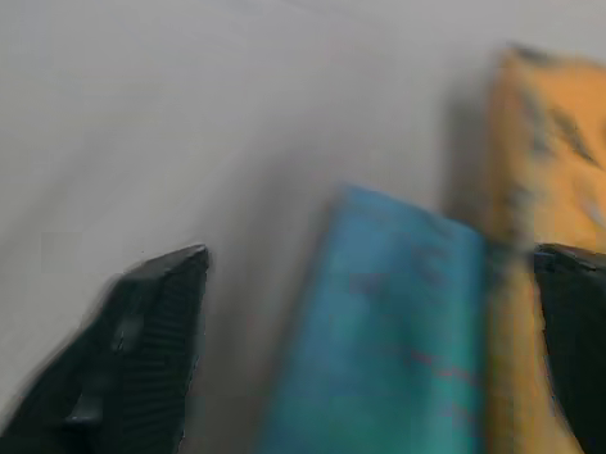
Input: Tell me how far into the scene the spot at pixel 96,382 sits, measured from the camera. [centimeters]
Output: Approximately 6.5 cm.
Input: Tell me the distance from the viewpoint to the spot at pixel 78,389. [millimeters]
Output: Approximately 65 mm.
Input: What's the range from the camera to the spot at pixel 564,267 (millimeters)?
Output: Approximately 88 mm.
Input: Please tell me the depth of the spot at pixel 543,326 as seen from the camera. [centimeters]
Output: Approximately 9.7 cm.
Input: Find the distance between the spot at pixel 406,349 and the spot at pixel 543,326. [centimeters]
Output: Approximately 5.9 cm.
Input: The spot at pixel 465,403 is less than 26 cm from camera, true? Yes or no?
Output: Yes.
